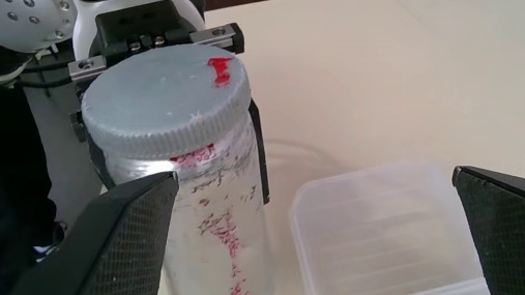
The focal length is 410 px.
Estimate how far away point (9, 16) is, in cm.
24.4
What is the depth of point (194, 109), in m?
0.115
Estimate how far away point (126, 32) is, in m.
0.168
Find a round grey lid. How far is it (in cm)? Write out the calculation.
Location: (169, 100)
Endpoints: (86, 124), (246, 79)
Size in the image = √((246 - 86)² + (124 - 79)²) = 166 px
Actual size ≈ 4.8 cm
Depth = focal length × actual size / size in the image = 410 × 4.8 / 166 = 11.9 cm
